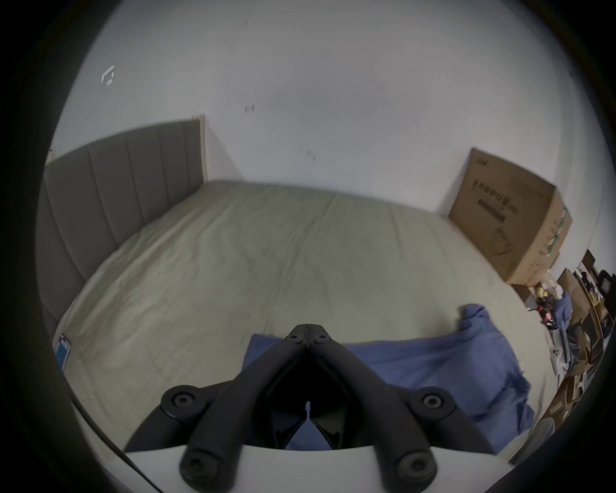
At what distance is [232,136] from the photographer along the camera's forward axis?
0.780 metres

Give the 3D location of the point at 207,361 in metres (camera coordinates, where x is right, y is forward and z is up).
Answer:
(-0.158, 0.220, -0.179)

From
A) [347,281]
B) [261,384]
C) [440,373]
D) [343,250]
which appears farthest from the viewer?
[343,250]

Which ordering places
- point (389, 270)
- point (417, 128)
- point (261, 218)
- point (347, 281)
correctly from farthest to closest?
point (417, 128), point (261, 218), point (389, 270), point (347, 281)

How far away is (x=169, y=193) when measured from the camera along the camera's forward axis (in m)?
0.600

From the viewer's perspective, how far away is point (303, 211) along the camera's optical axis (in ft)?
2.177

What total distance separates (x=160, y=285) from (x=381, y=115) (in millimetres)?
1057

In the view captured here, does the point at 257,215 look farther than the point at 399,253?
Yes

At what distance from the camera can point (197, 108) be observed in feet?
2.184

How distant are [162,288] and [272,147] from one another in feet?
2.603

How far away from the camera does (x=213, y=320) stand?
28.0 centimetres

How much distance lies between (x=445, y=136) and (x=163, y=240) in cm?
133.6

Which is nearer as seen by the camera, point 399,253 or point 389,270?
point 389,270

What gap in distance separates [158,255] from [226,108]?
0.784 meters

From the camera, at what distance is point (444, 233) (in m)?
0.713

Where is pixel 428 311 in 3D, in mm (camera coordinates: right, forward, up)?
(278, 347, -150)

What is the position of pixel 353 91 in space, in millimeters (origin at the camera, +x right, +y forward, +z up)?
(207, 627, 723)

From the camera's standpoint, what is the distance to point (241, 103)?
67.3 centimetres

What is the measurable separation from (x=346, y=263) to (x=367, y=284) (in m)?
0.080

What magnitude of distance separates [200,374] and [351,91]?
1075mm

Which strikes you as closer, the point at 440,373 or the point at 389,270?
the point at 440,373

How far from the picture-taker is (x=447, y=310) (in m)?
0.350

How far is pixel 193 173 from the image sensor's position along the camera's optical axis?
74.5 centimetres
